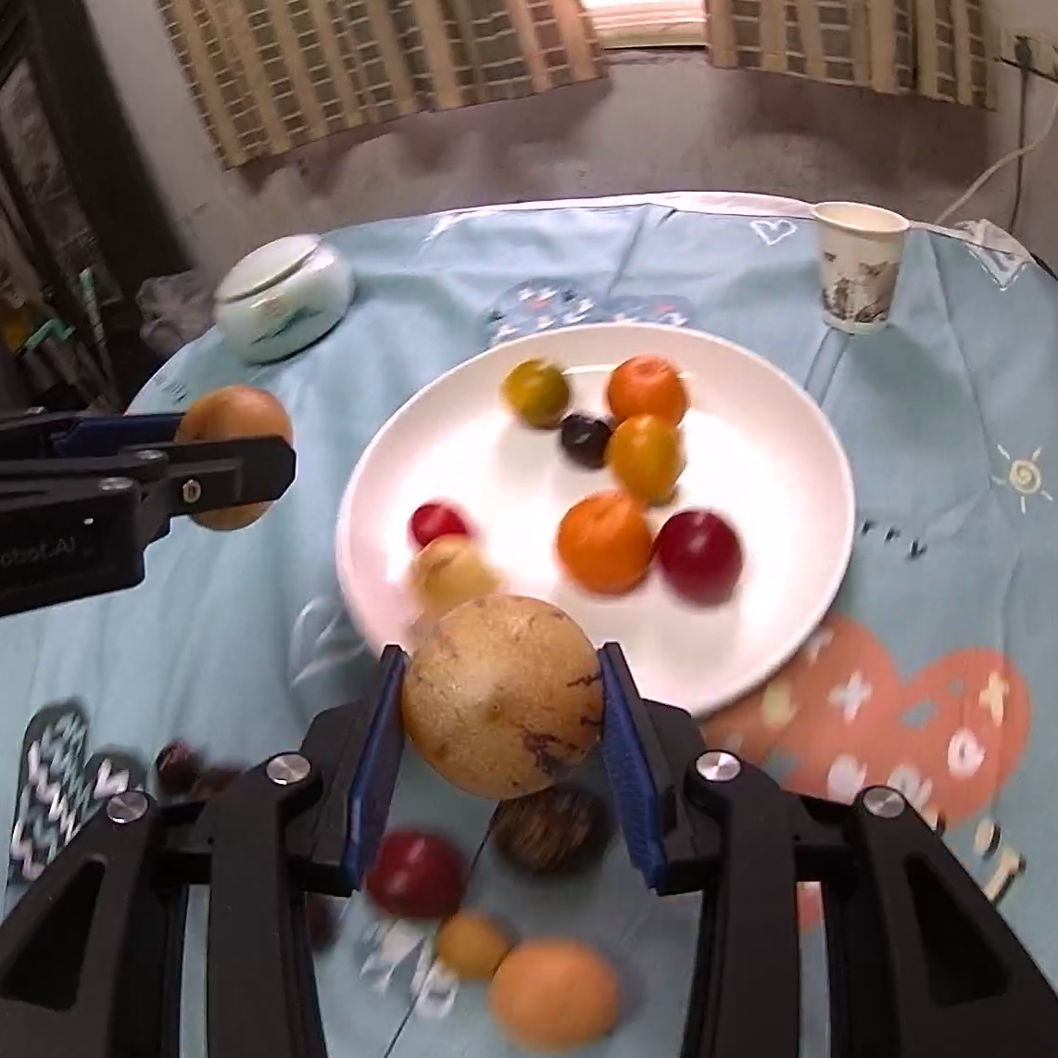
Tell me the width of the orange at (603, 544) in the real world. 4.0 centimeters
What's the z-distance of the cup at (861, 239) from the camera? 27.9 centimeters
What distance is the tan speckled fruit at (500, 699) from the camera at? 9.6 centimeters
